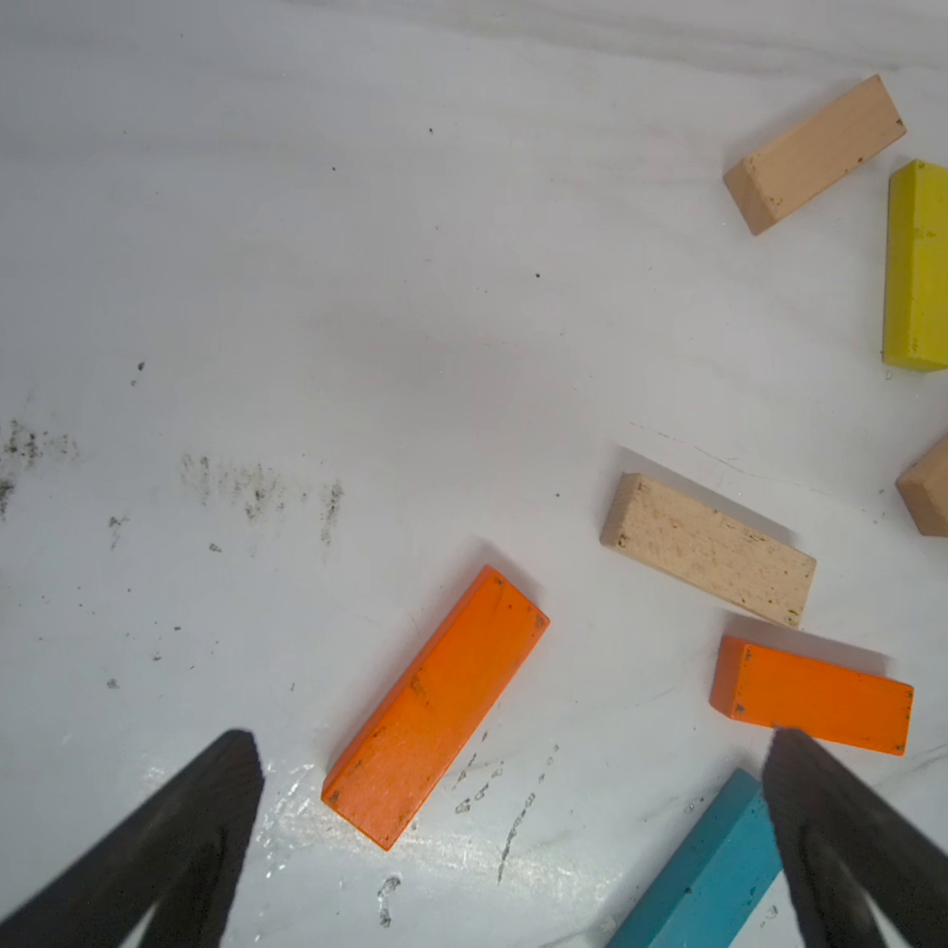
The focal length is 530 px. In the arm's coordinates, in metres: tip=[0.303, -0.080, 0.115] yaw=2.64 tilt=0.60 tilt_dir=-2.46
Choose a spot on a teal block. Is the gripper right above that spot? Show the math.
Teal block: pixel (693, 910)
Where the gripper would land: (449, 640)
Gap right in the picture ~ 0.092 m
Gap up in the picture ~ -0.099 m
Picture right, in the arm's axes = (cos(yaw), sin(yaw)) = (cos(2.64), sin(2.64)) = (-0.877, 0.481)
Picture up, in the arm's axes = (-sin(yaw), cos(yaw)) = (-0.481, -0.877)
Move = gap right * picture right + gap up * picture up = 0.092 * (-0.877, 0.481) + (-0.099) * (-0.481, -0.877) = (-0.033, 0.131) m
Goal = tip + move = (0.303, -0.080) + (-0.033, 0.131) = (0.270, 0.051) m
Length of the move = sqrt((-0.033)**2 + 0.131**2) = 0.135 m
Lined up (within 0.02 m)? 0.135 >= 0.02, so no
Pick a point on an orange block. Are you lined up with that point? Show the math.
Orange block: pixel (393, 765)
Where the gripper would land: (449, 640)
Gap right in the picture ~ -0.018 m
Gap up in the picture ~ -0.037 m
Picture right, in the arm's axes = (cos(yaw), sin(yaw)) = (cos(2.64), sin(2.64)) = (-0.877, 0.481)
Picture up, in the arm's axes = (-sin(yaw), cos(yaw)) = (-0.481, -0.877)
Move = gap right * picture right + gap up * picture up = -0.018 * (-0.877, 0.481) + (-0.037) * (-0.481, -0.877) = (0.034, 0.024) m
Goal = tip + move = (0.303, -0.080) + (0.034, 0.024) = (0.337, -0.056) m
Length of the move = sqrt(0.034**2 + 0.024**2) = 0.042 m
Lined up (within 0.02 m)? 0.042 >= 0.02, so no
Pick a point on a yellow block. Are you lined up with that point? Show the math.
Yellow block: pixel (925, 186)
Where the gripper would land: (449, 640)
Gap right in the picture ~ 0.220 m
Gap up in the picture ~ 0.180 m
Picture right, in the arm's axes = (cos(yaw), sin(yaw)) = (cos(2.64), sin(2.64)) = (-0.877, 0.481)
Picture up, in the arm's axes = (-sin(yaw), cos(yaw)) = (-0.481, -0.877)
Move = gap right * picture right + gap up * picture up = 0.220 * (-0.877, 0.481) + 0.180 * (-0.481, -0.877) = (-0.280, -0.052) m
Goal = tip + move = (0.303, -0.080) + (-0.280, -0.052) = (0.023, -0.132) m
Length of the move = sqrt((-0.280)**2 + (-0.052)**2) = 0.285 m
Lined up (within 0.02 m)? 0.285 >= 0.02, so no
